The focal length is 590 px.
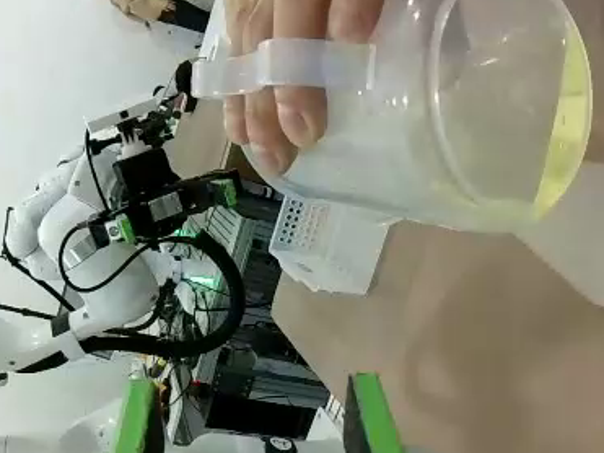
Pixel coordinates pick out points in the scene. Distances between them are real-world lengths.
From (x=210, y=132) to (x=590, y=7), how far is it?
158.7cm

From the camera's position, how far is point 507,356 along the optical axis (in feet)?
1.62

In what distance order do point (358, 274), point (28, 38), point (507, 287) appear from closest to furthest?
1. point (507, 287)
2. point (358, 274)
3. point (28, 38)

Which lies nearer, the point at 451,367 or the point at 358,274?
the point at 451,367

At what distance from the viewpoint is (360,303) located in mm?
756

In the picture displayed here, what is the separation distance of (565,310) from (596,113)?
0.17m

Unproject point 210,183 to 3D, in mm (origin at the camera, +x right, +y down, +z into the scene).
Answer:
(-84, -40, 541)

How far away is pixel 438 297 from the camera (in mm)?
611

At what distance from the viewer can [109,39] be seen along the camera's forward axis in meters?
4.38

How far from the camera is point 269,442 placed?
88.3 cm

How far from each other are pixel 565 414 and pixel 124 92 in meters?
4.60

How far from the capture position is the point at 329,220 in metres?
0.89

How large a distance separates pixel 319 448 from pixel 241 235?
1041mm

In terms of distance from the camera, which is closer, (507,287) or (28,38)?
(507,287)

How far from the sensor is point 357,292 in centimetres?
73.8

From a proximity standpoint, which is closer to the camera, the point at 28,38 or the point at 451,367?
the point at 451,367

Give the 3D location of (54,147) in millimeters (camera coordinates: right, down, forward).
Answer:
(-1954, -649, 4384)

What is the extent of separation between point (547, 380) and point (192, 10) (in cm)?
463.8

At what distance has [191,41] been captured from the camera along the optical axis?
4.68m

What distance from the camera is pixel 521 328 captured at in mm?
487

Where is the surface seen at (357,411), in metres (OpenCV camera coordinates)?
(0.013, 0.041, 0.129)

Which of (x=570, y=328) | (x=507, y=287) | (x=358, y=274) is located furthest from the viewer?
(x=358, y=274)
